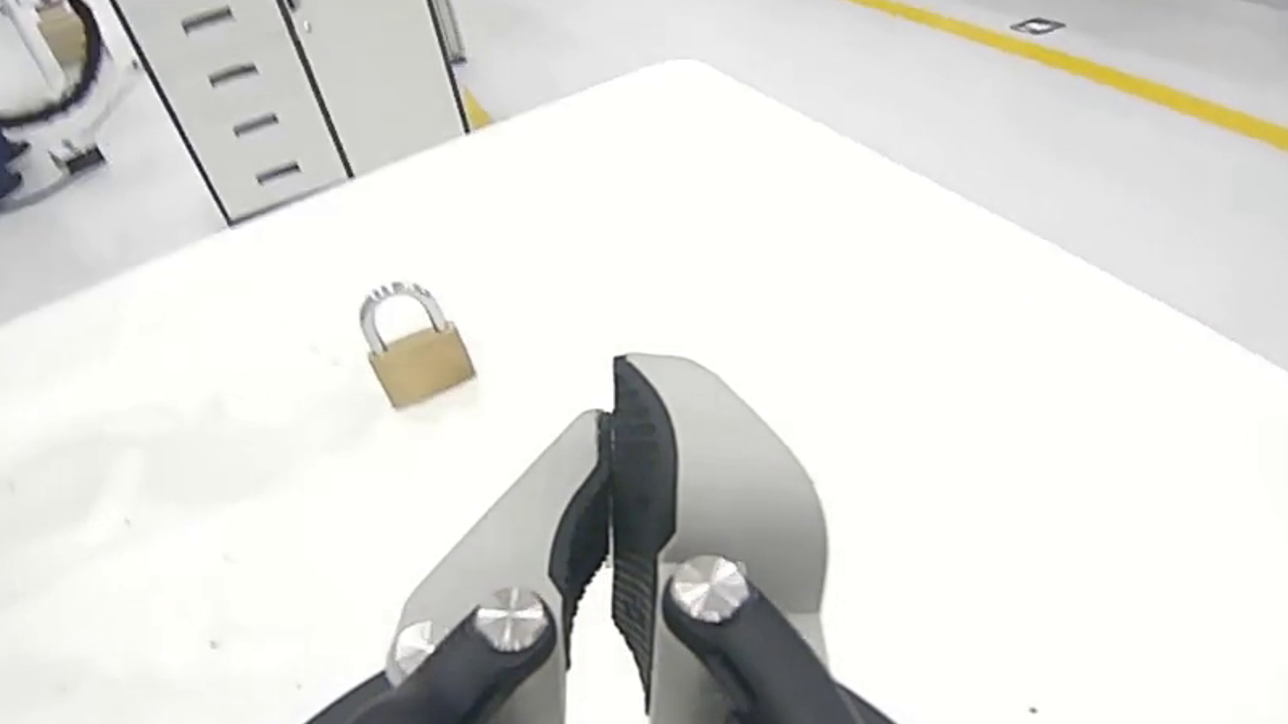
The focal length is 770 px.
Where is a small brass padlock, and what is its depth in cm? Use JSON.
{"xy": [429, 359], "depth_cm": 37.3}
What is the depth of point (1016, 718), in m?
0.214
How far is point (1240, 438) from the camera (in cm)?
26.2
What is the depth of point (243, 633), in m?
0.300
